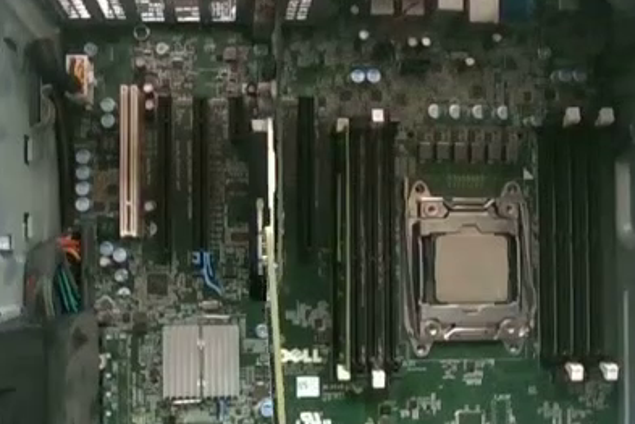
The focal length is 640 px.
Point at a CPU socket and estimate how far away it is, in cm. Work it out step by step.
Location: (469, 251)
Endpoints: (470, 198), (470, 340)
Size in pixels = 340 - 198 = 142 px
True size ≈ 8.3 cm
Depth = focal length * true size / size in pixels = 640 * 8.3 / 142 = 37.4 cm
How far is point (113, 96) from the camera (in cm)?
37.3
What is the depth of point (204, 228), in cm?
36.8
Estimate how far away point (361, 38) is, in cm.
37.4
